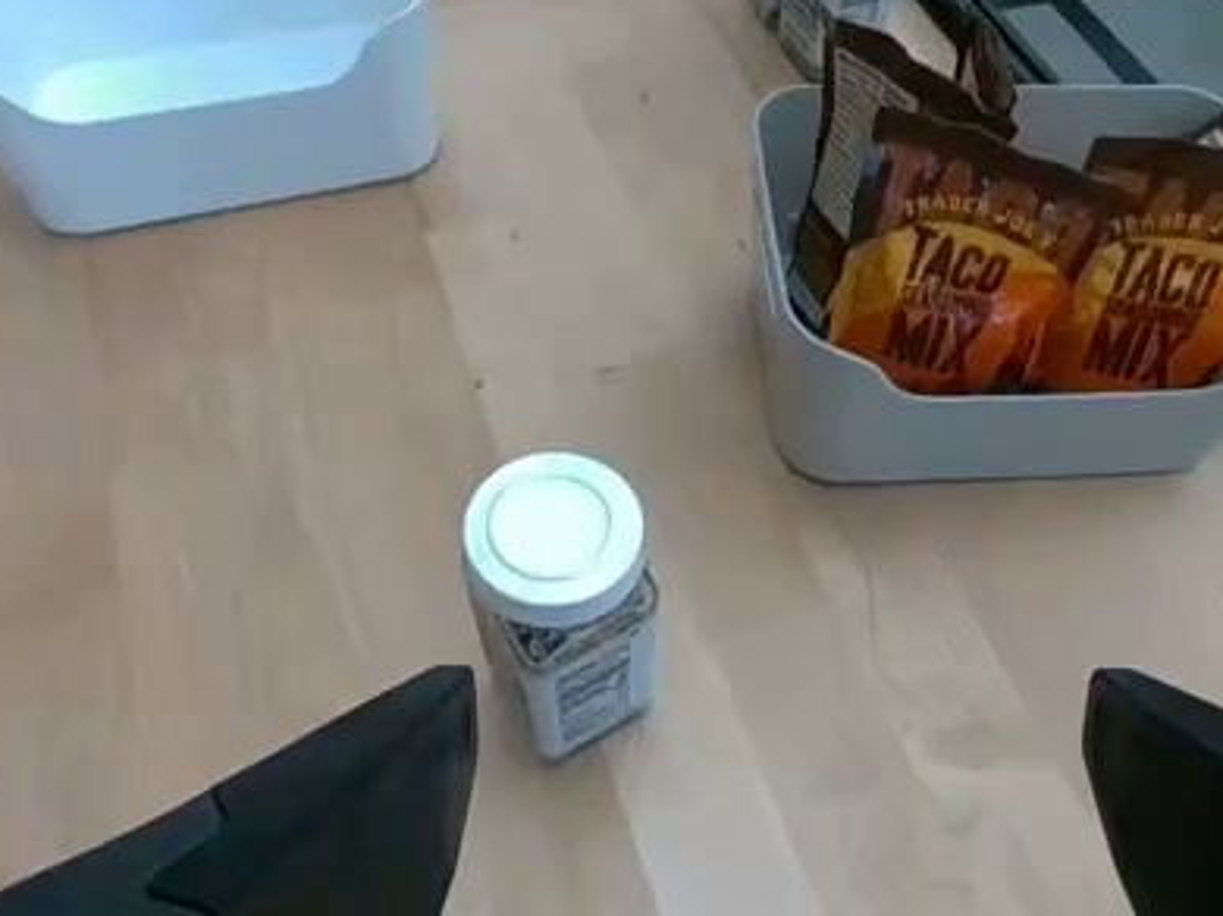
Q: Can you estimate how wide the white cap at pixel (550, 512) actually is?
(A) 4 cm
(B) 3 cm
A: (A)
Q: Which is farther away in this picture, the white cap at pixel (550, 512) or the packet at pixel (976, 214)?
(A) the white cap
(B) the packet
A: (B)
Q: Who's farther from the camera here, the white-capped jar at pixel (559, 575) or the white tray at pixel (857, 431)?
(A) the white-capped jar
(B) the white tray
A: (B)
